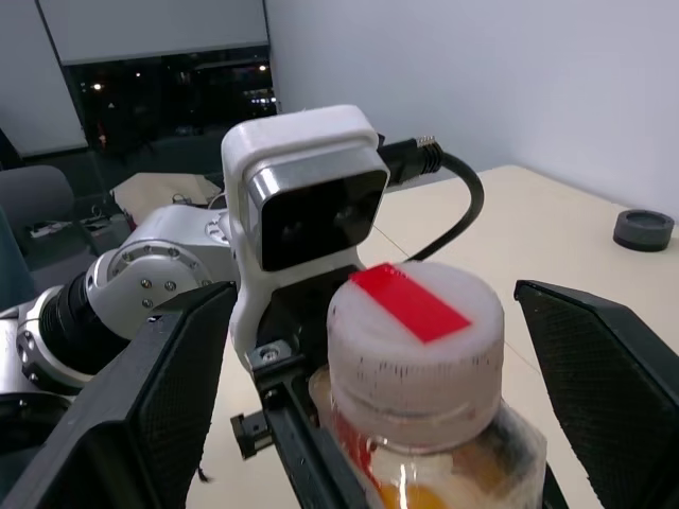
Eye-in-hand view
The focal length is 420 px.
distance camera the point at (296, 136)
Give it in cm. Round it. approx. 12 centimetres
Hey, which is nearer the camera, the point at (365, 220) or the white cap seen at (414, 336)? the white cap seen at (414, 336)
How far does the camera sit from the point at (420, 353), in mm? approx. 81 millimetres
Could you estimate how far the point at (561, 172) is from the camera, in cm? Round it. approx. 75 centimetres
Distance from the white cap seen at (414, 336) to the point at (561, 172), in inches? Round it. approx. 31 inches
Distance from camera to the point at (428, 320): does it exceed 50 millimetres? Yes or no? yes
